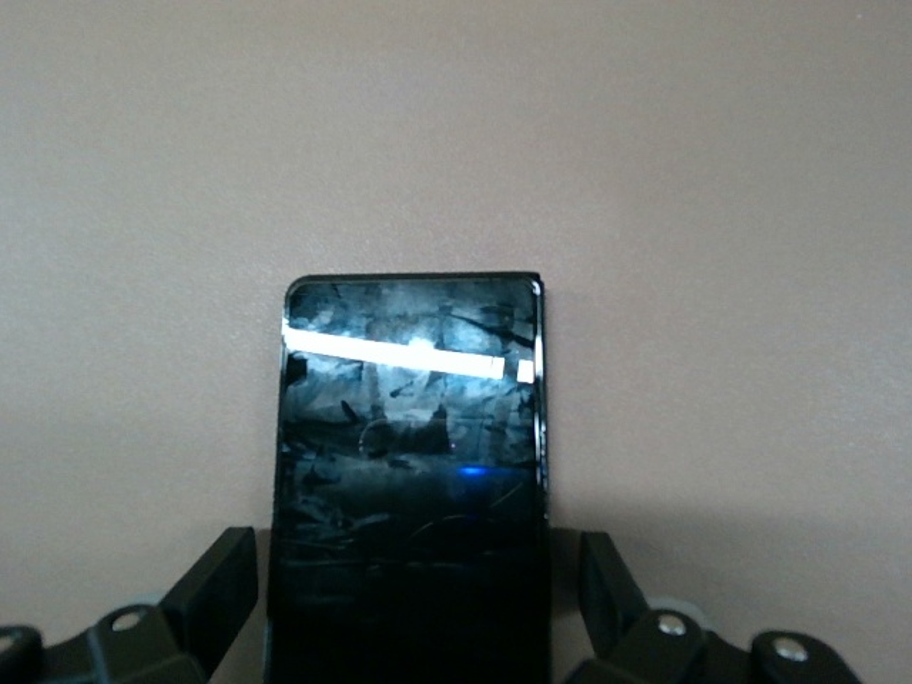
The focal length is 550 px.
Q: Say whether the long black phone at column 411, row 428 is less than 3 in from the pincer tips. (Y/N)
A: Y
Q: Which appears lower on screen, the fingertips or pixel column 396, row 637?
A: pixel column 396, row 637
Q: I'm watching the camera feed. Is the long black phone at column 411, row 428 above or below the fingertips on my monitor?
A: above
